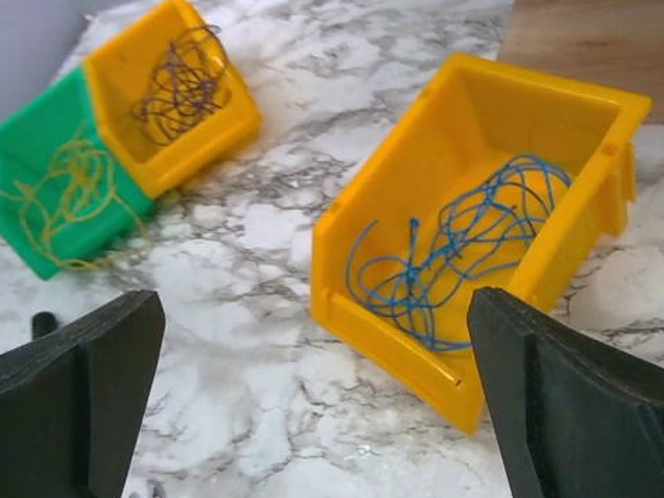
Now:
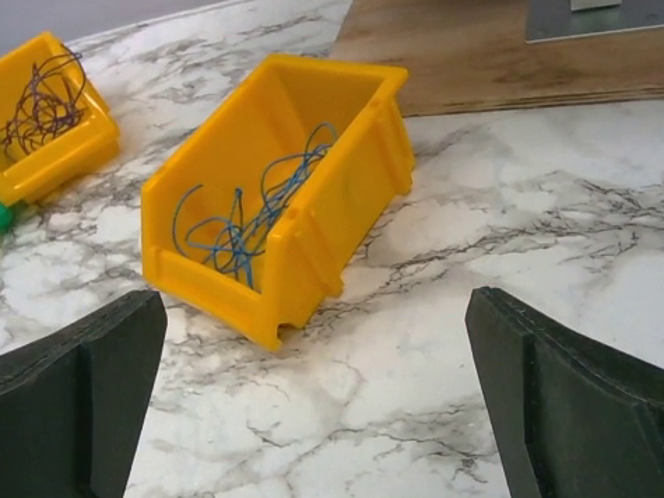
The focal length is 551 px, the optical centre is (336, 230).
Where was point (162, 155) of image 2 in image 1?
[309, 146]
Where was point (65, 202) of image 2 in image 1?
[206, 191]
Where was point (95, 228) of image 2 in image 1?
[243, 229]
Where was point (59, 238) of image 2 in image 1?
[205, 236]
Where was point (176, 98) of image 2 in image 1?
[318, 70]
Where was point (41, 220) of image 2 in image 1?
[184, 211]
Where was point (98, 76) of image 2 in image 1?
[227, 34]
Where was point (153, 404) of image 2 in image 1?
[326, 457]
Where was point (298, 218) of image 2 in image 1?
hidden
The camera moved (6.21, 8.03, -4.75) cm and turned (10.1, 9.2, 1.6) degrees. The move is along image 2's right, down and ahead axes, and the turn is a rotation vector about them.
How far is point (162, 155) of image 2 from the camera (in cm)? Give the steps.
Match in image 1: (309, 146)
Lens distortion: small
Without the rotation = (309, 146) rotated by (-10.1, -9.2, -1.6) degrees = (218, 245)
Disparity in y = 245 - 155 = 90 px
Pixels from centre = 245 - 230 = 15 px
Depth = (focal length × move down - pixels from centre × move ahead) / disparity = (551 × 8.03 - 15 × (-4.75)) / 90 = (4424.53 - (-71.25)) / 90 = 4495.78 / 90 = 50.0 cm
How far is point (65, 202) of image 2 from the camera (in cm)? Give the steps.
Match in image 1: (206, 191)
Lens distortion: small
Without the rotation = (206, 191) rotated by (-10.1, -9.2, -1.6) degrees = (107, 294)
Disparity in y = 294 - 202 = 92 px
Pixels from centre = 294 - 230 = 64 px
Depth = (focal length × move down - pixels from centre × move ahead) / disparity = (551 × 8.03 - 64 × (-4.75)) / 92 = (4424.53 - (-304)) / 92 = 4728.53 / 92 = 51.4 cm
